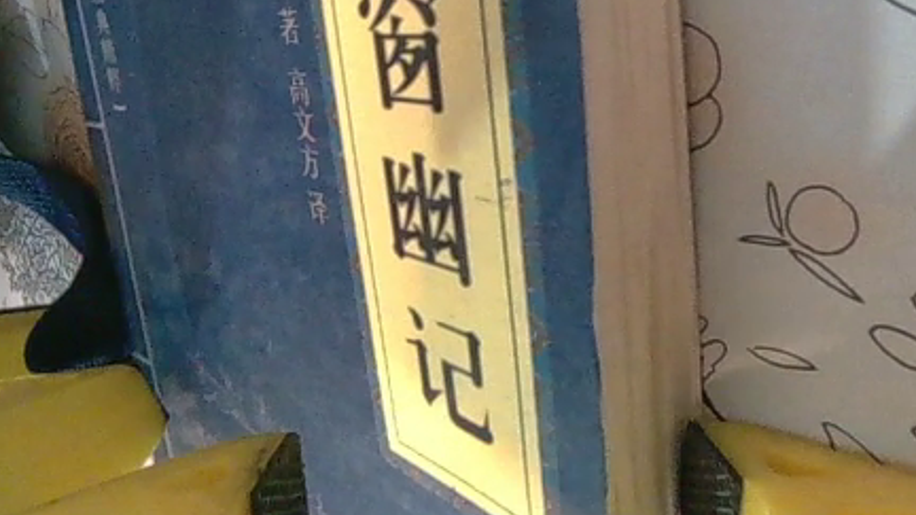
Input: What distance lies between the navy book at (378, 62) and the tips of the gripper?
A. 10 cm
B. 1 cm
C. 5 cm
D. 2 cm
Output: C
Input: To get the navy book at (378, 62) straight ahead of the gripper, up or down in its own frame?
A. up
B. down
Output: A
